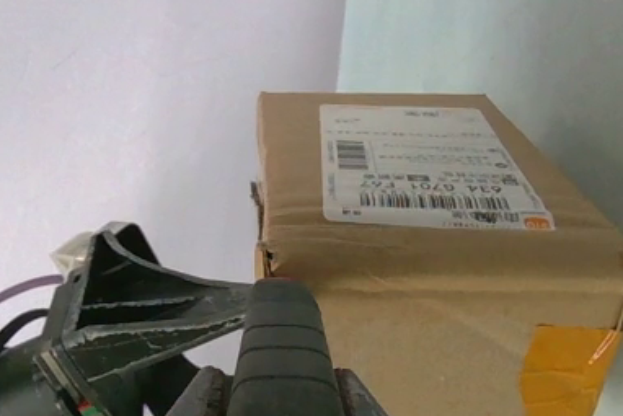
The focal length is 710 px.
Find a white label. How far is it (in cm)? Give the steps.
Pixel: (418, 168)
Endpoints: (324, 164), (519, 169)
Apparent size = sqrt((519 - 324)^2 + (169 - 164)^2) = 195 px
Actual size ≈ 7.5 cm
Depth = focal length * actual size / apparent size = 710 * 7.5 / 195 = 27.3 cm
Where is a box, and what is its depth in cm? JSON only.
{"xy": [462, 261], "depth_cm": 22.4}
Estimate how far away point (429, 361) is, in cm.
24.2
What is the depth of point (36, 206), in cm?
75.3
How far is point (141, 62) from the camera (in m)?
0.779
